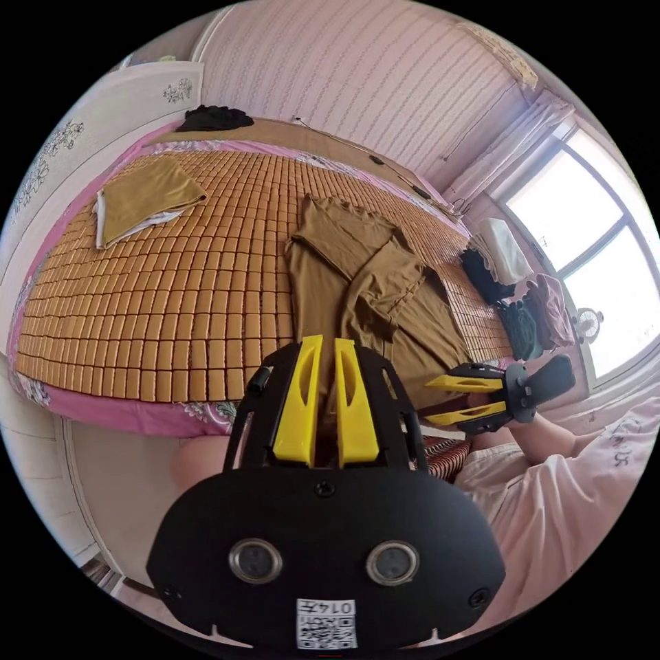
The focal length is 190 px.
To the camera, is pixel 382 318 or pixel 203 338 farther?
pixel 382 318

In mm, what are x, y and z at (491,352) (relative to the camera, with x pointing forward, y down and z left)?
(554, 53, -561)

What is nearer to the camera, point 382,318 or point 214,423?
point 214,423

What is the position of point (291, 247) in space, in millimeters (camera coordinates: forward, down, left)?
(351, -175, 82)

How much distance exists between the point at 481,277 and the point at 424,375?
2.149ft

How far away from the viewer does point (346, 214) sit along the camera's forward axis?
498 millimetres

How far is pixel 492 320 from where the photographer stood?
0.669m

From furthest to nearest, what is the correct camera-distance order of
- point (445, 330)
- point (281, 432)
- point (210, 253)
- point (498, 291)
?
point (498, 291) > point (445, 330) > point (210, 253) > point (281, 432)

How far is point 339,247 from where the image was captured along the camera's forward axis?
0.415 metres

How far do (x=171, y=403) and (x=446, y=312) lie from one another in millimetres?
627

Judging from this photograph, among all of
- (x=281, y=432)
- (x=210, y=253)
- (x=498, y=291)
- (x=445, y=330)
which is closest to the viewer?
(x=281, y=432)

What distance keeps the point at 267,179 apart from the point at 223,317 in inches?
18.57

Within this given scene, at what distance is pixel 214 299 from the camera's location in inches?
10.20

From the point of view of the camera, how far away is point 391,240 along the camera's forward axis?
532 millimetres

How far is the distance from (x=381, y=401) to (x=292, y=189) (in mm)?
604

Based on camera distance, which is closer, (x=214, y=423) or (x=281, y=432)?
(x=281, y=432)

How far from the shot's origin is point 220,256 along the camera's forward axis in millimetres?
291

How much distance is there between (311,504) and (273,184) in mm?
648

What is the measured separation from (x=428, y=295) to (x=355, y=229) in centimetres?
26.8

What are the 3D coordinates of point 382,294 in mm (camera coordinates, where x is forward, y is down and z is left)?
(397, -91, -104)

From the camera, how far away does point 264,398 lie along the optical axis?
78 mm

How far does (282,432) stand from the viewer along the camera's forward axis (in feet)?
0.217

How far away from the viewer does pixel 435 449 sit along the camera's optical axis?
379 mm
